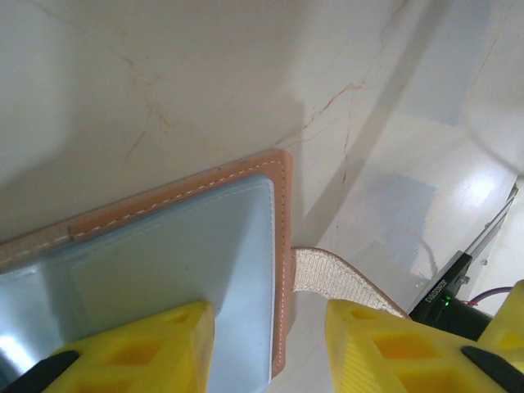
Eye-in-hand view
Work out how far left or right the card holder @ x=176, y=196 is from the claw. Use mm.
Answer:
left by 21
